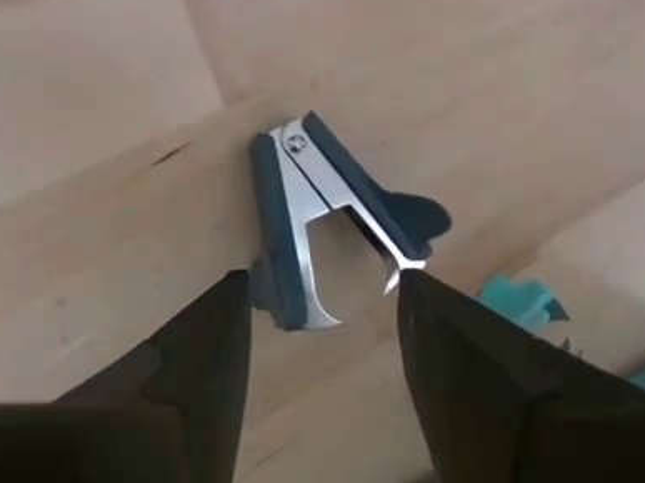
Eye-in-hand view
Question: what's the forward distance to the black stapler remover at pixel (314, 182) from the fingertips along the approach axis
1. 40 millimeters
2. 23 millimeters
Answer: 1

